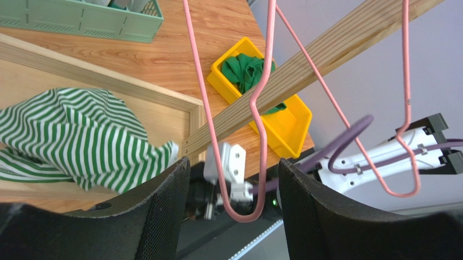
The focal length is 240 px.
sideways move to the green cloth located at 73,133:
left by 22.0 centimetres
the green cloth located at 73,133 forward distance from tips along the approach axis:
11.9 centimetres
